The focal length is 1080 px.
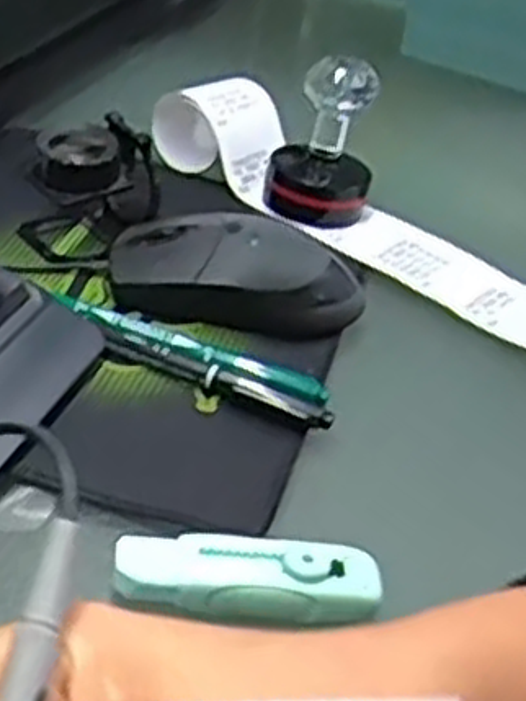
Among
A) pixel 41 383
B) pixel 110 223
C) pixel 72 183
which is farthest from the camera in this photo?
pixel 110 223

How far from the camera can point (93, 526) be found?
38.0 centimetres

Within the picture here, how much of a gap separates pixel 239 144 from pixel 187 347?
171 millimetres

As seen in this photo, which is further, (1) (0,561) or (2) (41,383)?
(2) (41,383)

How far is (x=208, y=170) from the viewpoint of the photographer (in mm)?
586

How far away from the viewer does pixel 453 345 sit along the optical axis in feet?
1.673

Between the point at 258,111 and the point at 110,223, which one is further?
the point at 258,111

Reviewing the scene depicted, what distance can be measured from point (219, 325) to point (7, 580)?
6.44 inches

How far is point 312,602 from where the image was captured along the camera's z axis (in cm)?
35.3

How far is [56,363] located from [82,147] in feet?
0.408

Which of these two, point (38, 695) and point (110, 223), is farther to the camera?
point (110, 223)

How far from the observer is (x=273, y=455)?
42.2 cm

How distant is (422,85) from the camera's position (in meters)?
0.773

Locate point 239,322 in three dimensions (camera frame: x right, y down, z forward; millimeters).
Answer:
(-11, -12, 477)

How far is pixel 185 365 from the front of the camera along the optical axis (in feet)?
1.474

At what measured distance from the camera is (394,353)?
50.7 cm

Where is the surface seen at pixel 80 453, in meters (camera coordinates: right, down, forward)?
(-0.068, 0.039, 0.401)

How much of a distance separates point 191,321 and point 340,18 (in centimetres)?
44.6

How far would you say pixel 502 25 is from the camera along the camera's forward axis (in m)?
0.728

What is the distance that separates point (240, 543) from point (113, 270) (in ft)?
0.549

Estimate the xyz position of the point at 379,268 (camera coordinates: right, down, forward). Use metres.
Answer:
(0.057, -0.040, 0.550)

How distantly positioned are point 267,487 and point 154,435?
0.166ft

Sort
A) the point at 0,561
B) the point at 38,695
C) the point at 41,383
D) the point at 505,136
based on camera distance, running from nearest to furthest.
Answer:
the point at 38,695 → the point at 0,561 → the point at 41,383 → the point at 505,136
